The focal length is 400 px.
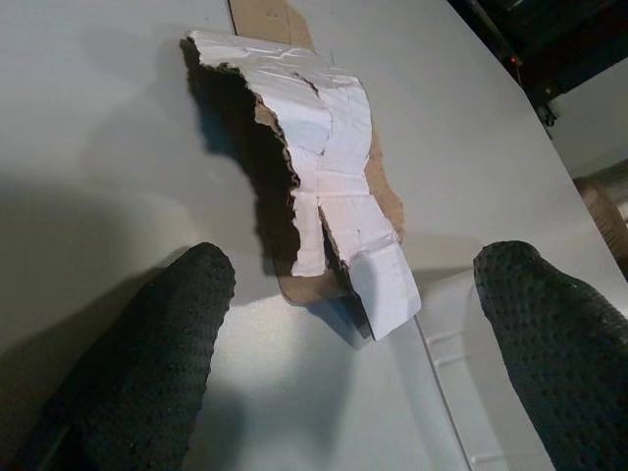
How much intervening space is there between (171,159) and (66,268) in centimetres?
4.2

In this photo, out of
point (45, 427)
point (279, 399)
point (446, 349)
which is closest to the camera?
point (45, 427)

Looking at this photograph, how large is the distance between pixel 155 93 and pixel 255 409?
0.093m

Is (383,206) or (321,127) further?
(383,206)

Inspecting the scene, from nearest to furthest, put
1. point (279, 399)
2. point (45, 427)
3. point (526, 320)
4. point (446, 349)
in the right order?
point (45, 427)
point (526, 320)
point (279, 399)
point (446, 349)

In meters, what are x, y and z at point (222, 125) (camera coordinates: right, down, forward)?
(-0.031, -0.037, 0.131)

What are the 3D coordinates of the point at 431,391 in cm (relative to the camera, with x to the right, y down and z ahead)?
(4.6, 6.1, 16.1)

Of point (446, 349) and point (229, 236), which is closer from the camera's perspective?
point (229, 236)

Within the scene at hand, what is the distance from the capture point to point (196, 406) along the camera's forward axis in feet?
0.246

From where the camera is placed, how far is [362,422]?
0.128 metres

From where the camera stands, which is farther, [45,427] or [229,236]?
[229,236]

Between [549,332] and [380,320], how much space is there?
68 millimetres

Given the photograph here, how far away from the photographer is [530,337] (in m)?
0.076

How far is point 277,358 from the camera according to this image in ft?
0.372

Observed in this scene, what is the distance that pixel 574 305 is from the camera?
0.226ft

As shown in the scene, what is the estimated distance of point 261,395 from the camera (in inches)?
4.13

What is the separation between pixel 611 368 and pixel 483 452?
11.6cm

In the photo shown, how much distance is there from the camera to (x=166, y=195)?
106 millimetres

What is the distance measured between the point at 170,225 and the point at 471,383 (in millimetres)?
128

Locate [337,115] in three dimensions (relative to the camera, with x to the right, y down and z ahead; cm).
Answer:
(0.7, -4.2, 13.5)

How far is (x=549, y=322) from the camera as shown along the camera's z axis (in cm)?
7.2

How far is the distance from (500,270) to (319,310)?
0.202ft

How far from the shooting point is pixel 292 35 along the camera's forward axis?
0.640 feet
